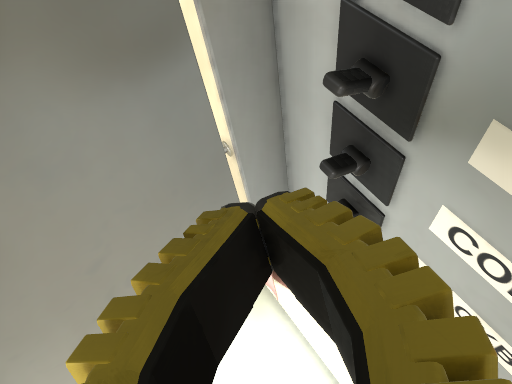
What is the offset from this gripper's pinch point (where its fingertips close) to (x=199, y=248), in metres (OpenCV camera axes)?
(-0.020, 0.001, -0.026)

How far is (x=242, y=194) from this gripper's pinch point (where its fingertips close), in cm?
81.6

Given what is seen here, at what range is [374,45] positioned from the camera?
0.186 metres

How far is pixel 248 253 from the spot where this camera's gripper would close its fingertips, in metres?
0.016

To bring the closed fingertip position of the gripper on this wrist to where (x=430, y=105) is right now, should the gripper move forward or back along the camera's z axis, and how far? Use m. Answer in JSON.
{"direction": "forward", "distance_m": 0.042}

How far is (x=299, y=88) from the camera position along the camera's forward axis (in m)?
0.281

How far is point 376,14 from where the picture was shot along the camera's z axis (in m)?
0.178

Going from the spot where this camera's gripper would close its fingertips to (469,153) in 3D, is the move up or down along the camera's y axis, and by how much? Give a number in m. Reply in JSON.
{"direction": "up", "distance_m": 0.033}

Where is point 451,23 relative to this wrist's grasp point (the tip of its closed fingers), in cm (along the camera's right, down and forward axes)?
(7.0, -7.9, 0.6)

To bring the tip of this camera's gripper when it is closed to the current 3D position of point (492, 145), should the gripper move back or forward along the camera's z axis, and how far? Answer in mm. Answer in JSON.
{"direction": "forward", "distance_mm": 24}

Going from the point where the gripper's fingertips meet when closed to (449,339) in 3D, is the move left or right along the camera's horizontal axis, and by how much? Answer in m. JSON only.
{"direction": "right", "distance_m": 0.029}

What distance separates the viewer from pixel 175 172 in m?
0.282

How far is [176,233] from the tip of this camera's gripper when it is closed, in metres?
0.202

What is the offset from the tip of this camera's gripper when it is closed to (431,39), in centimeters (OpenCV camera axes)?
(6.9, -7.9, 2.1)

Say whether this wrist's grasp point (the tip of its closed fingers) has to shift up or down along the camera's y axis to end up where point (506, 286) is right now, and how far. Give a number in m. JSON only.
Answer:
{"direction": "down", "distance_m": 0.035}

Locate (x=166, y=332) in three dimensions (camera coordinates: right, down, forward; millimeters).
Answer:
(-20, 32, 88)

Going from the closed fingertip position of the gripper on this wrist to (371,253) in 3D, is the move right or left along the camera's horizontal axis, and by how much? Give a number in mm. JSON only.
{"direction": "right", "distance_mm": 23}

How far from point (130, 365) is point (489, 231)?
0.608ft

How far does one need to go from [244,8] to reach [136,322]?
0.670ft

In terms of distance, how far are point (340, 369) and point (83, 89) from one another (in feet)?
4.014
